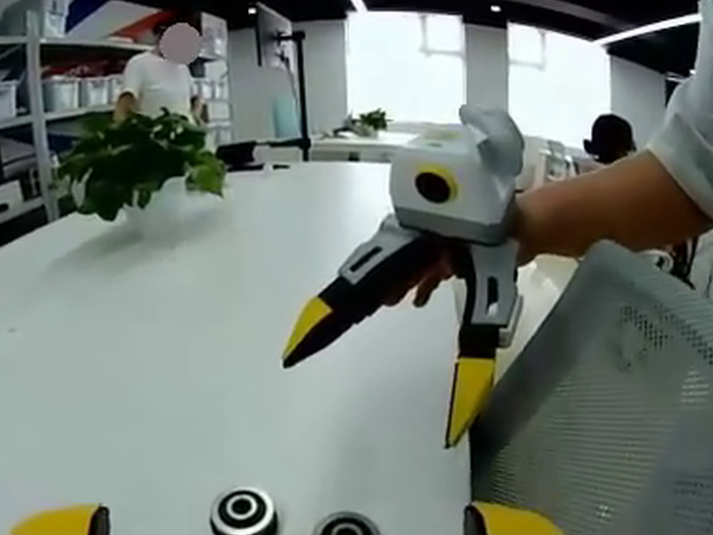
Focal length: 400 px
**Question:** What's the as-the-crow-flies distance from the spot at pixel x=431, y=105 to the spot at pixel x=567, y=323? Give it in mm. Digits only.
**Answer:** 5304

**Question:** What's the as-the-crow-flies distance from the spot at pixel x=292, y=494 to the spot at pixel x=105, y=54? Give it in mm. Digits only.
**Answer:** 3573

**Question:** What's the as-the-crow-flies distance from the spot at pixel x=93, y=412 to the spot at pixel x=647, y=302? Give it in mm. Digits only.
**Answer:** 460

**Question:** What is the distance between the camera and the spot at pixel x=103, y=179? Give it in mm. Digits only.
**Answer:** 691

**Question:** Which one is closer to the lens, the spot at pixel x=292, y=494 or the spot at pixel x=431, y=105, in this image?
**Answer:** spot at pixel x=292, y=494

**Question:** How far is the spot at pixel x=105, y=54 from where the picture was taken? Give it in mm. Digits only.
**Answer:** 2494

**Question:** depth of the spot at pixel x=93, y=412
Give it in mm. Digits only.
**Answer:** 299

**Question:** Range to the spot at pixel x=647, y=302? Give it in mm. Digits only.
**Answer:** 213

